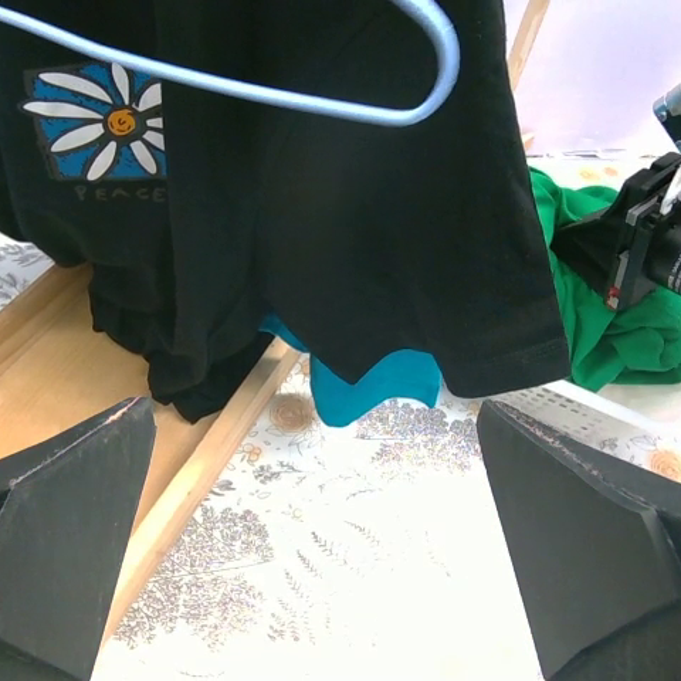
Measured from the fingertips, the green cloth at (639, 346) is 37.5 cm away.
